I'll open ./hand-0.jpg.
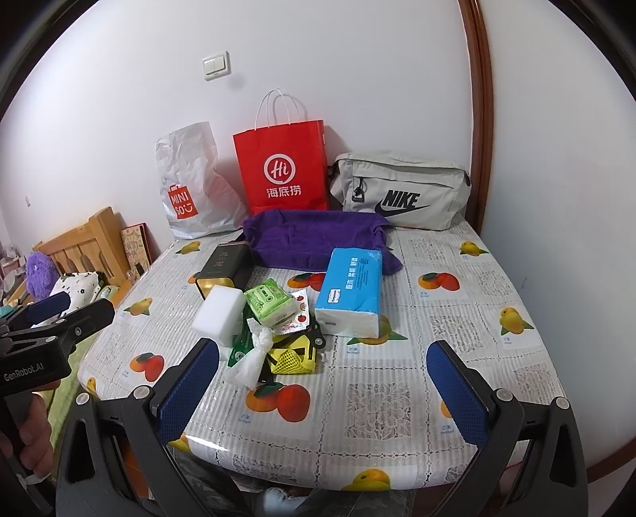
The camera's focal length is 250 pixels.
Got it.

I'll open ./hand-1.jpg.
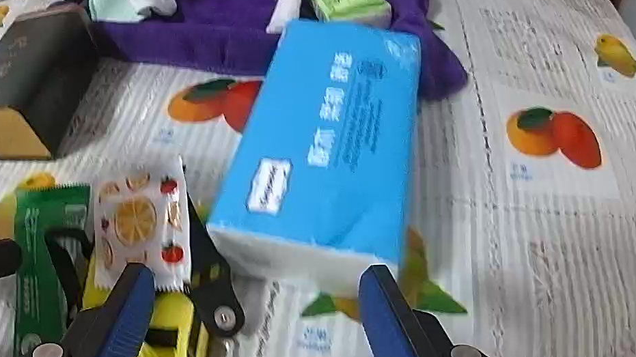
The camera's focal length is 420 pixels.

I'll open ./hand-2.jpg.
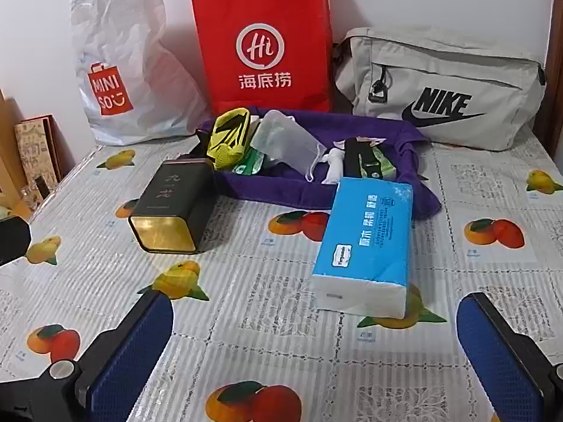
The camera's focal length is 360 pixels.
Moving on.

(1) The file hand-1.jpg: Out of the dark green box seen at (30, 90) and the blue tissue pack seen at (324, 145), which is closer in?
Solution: The blue tissue pack
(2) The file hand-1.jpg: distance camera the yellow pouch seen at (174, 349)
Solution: 0.187 meters
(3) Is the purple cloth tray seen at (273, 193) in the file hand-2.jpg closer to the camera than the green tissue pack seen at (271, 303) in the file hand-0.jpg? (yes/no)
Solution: No
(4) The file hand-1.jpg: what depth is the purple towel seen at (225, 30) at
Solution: 0.301 meters
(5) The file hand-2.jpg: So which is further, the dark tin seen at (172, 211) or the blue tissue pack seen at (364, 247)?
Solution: The dark tin
